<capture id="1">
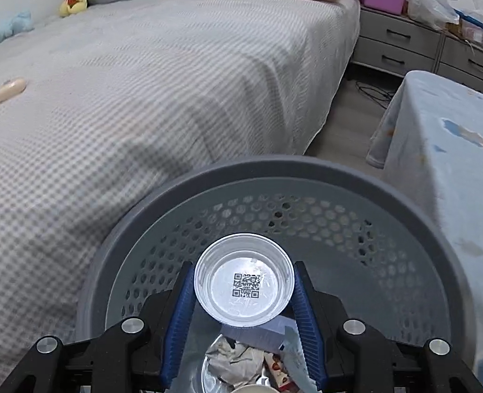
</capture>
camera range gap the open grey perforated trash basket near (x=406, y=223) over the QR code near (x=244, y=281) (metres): 0.09
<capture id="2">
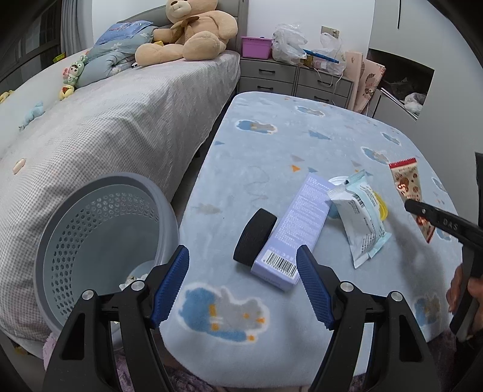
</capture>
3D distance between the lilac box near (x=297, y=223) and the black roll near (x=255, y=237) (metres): 0.05
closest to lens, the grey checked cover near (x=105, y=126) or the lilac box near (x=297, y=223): lilac box
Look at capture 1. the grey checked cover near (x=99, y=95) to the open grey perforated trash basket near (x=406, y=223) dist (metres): 0.29
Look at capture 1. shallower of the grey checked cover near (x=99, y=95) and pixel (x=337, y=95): grey checked cover near (x=99, y=95)
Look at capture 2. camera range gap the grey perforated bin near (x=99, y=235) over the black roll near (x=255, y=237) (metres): 0.13
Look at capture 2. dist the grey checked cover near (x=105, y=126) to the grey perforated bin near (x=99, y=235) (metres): 0.24
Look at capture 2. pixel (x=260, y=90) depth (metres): 1.32
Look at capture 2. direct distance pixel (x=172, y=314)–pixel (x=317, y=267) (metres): 0.15
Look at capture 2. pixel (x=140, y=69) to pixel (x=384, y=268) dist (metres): 1.30
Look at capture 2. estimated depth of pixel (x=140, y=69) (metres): 0.74
